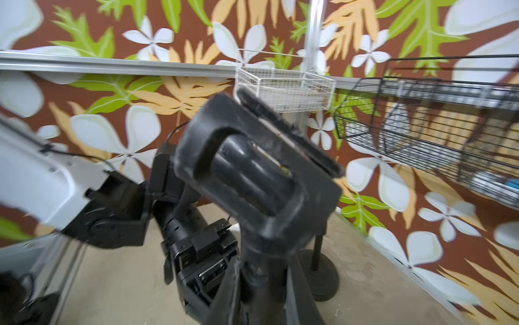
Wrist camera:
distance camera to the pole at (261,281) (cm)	7.1
